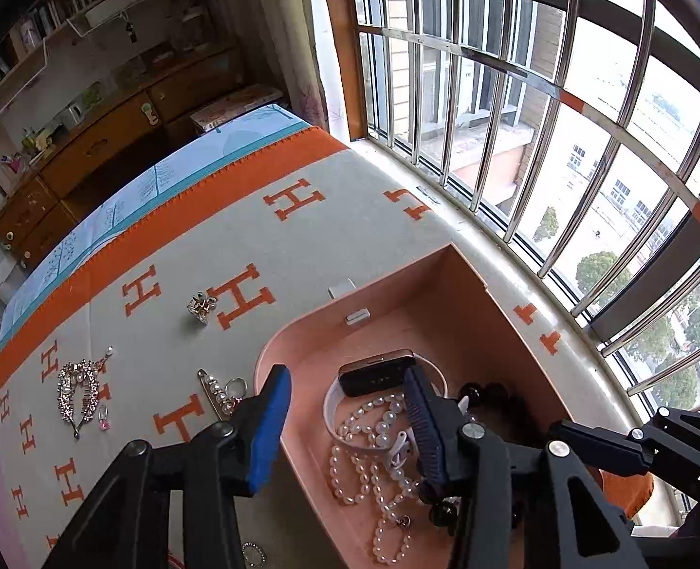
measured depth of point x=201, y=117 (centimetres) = 68
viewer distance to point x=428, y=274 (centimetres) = 18
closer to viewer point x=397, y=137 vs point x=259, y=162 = point x=259, y=162
